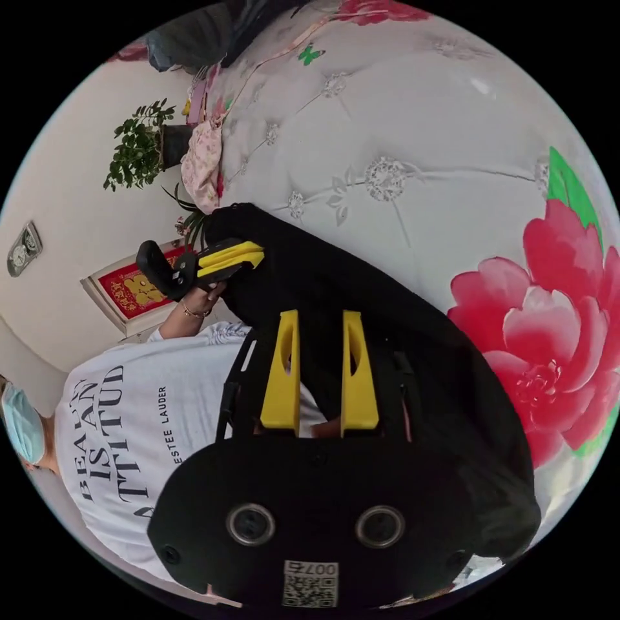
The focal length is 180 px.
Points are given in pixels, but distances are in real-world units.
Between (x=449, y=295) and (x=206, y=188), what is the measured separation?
86.0cm

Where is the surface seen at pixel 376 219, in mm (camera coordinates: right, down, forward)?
(80, -118, 196)

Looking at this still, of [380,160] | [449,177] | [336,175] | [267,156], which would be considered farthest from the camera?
[267,156]

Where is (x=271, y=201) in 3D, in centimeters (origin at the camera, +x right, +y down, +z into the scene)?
(-8.9, -25.7, 35.7)

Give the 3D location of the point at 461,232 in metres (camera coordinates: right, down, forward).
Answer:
(0.143, -0.079, 0.126)

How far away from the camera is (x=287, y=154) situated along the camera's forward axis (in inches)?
10.28

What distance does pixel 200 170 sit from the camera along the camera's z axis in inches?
19.63

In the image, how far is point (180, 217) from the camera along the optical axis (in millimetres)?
1479

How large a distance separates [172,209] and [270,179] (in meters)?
1.87

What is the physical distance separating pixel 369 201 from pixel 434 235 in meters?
0.09

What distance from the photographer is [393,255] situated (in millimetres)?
198

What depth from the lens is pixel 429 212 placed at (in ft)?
0.47

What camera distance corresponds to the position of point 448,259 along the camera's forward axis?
0.483 feet

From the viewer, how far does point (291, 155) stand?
256mm

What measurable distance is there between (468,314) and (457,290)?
28 millimetres

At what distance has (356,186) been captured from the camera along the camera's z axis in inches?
7.71

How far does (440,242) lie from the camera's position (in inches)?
5.82

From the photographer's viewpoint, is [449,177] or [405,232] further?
[405,232]

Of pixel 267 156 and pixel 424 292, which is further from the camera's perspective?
pixel 267 156

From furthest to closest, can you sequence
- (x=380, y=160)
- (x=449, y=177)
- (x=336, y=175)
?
1. (x=336, y=175)
2. (x=380, y=160)
3. (x=449, y=177)

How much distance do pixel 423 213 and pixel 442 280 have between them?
0.240ft

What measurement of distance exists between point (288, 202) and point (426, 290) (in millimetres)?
293

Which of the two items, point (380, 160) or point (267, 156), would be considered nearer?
point (380, 160)
